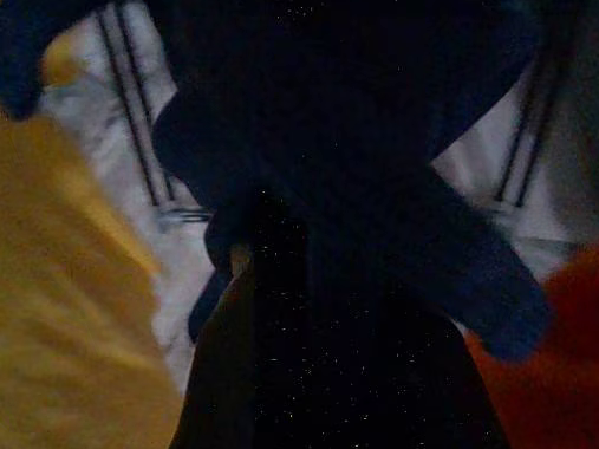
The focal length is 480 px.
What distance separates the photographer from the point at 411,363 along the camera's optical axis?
61 millimetres

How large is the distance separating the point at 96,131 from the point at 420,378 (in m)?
0.900

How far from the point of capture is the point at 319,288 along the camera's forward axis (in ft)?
0.207

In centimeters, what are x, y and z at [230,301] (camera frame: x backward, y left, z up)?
(-6.6, 1.0, -1.1)

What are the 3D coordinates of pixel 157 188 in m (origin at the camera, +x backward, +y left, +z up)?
(-0.769, 0.232, 0.059)

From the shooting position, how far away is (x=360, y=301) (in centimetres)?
6.2

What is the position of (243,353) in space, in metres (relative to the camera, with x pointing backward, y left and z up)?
(-0.060, 0.007, -0.016)

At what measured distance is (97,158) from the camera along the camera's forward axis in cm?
82.9

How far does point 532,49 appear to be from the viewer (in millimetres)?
82

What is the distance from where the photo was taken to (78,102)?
88.0 cm

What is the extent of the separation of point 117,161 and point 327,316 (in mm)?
837

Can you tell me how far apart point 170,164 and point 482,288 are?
6.2cm

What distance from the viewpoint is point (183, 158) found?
0.089 metres

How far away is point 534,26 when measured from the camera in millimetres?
80

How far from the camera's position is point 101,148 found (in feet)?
2.746

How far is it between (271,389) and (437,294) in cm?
2.4
